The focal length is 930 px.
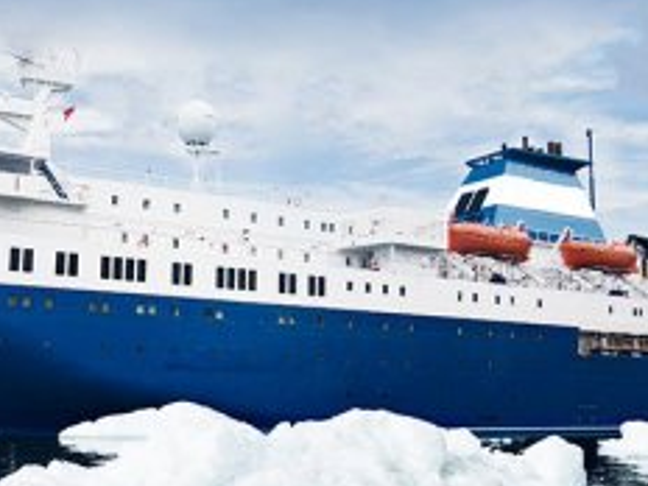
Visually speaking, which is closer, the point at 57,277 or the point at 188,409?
the point at 188,409

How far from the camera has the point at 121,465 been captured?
12.0m

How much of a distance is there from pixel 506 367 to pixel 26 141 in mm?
19819

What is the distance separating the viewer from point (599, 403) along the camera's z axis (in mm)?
40220

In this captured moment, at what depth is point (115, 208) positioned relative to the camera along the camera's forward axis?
1237 inches

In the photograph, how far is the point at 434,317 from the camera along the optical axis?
34.8 metres

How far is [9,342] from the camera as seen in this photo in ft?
84.6

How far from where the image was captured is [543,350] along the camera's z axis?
1508 inches

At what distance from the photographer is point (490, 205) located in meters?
43.6

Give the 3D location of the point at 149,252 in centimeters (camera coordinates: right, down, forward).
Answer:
(-538, 30, 2844)

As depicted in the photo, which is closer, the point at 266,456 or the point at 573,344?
the point at 266,456

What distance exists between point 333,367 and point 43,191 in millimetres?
11342

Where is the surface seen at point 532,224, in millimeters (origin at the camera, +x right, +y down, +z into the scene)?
(9169, -779, 43941)

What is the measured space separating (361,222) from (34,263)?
15.6 m

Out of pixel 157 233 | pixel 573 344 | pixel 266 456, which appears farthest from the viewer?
pixel 573 344

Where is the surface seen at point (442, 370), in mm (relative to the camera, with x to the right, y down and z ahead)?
(4198, 4605, 34651)

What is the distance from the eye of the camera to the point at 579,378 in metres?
39.5

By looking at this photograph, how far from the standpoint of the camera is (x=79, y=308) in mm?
26969

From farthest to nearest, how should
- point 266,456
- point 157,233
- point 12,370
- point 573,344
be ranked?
point 573,344
point 157,233
point 12,370
point 266,456

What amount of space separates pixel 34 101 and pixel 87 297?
8.21 meters

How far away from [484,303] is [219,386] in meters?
11.9

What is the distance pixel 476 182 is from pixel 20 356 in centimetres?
2564

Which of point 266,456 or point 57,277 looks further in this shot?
point 57,277
